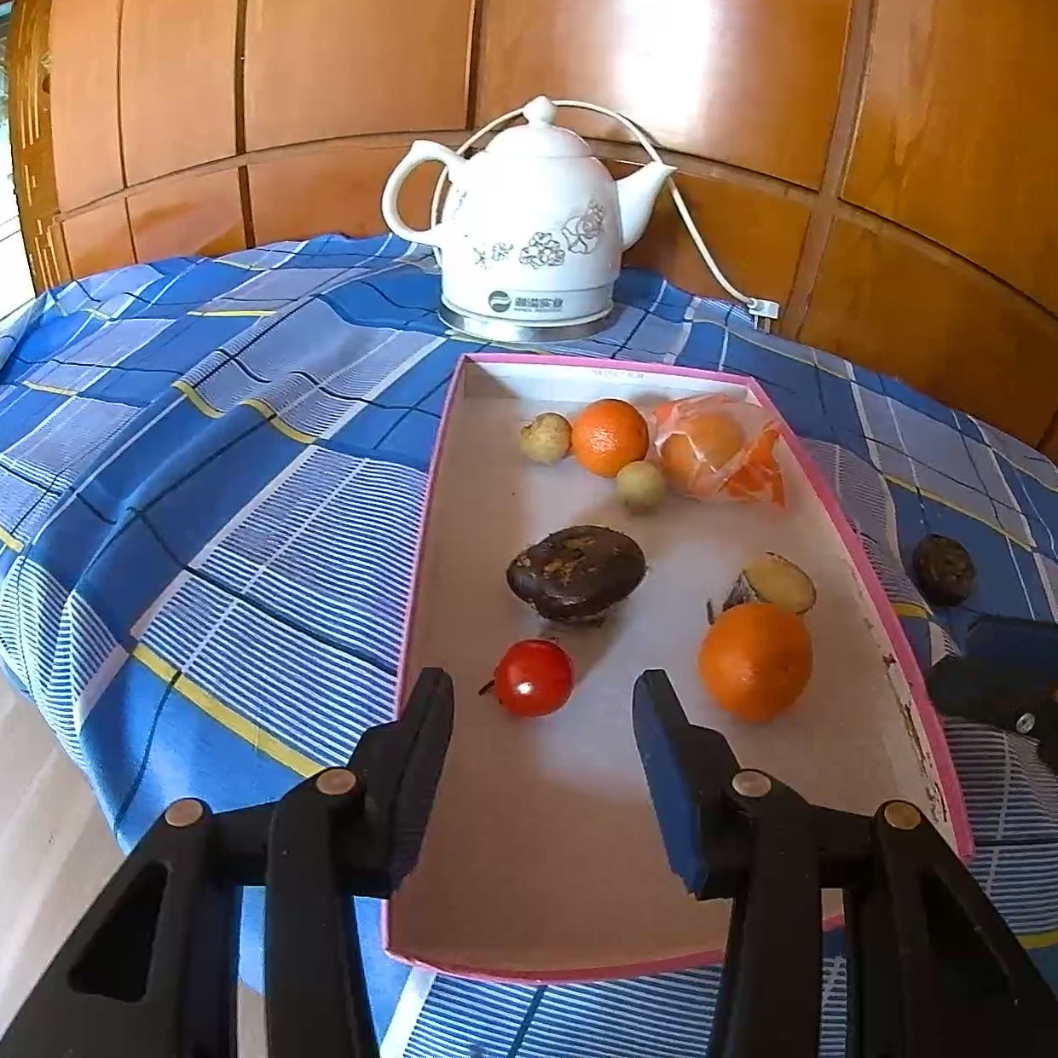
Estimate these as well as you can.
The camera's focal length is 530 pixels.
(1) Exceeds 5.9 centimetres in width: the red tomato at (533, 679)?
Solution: no
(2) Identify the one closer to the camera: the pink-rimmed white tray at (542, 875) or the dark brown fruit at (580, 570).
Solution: the pink-rimmed white tray
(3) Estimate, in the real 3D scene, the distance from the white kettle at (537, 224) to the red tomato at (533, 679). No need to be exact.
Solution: 31 centimetres
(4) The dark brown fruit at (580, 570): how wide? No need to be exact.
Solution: 4 centimetres
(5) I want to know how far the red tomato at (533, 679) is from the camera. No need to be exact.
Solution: 16 centimetres
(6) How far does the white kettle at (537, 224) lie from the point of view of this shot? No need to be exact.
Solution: 32 centimetres
